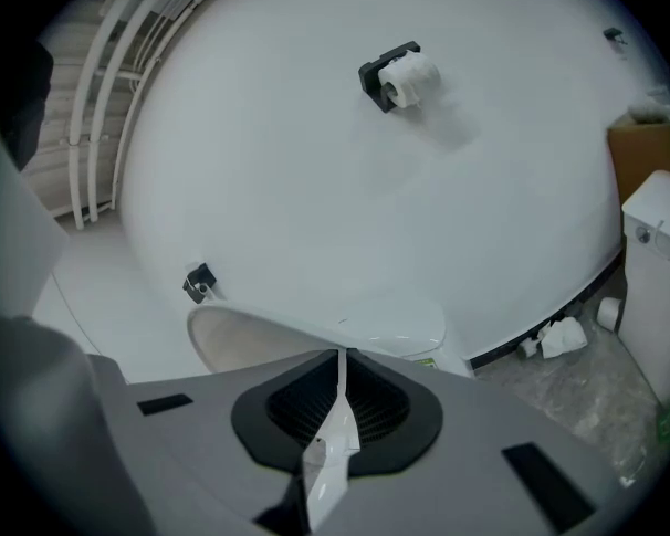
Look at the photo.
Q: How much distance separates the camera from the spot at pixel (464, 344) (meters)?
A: 0.511 m
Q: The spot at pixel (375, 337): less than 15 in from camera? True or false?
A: true
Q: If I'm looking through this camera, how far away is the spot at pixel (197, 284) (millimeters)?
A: 671 mm
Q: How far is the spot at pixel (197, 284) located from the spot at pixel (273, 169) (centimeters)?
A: 63.7 cm
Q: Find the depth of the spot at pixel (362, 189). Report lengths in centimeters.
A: 42.1 cm
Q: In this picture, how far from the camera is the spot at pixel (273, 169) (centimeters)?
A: 46.0 cm
